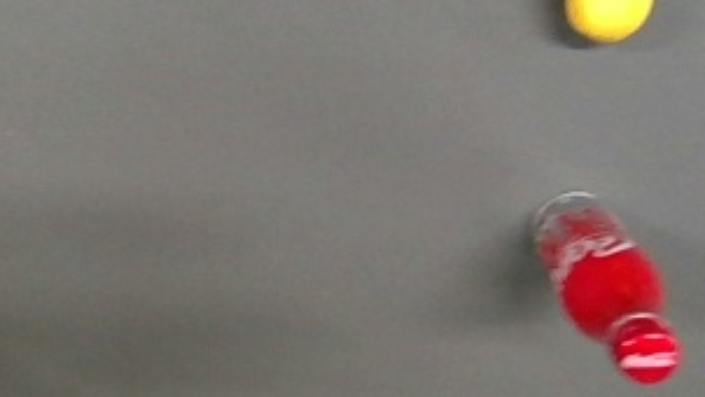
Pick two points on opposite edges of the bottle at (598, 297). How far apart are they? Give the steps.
Real size ≈ 5.0 cm
Edge pixels: (572, 320), (646, 257)
Size in the image = sqrt((646 - 572)^2 + (320 - 257)^2) = 97 px
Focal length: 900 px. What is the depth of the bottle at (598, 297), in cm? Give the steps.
Depth = focal length * real size / size in the image = 900 * 5.0 / 97 = 46.4 cm
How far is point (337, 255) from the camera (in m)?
0.59
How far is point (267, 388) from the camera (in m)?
0.62
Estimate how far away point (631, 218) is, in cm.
57.0
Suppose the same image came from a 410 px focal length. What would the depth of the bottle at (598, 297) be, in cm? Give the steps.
Depth = focal length * real size / size in the image = 410 * 5.0 / 97 = 21.1 cm
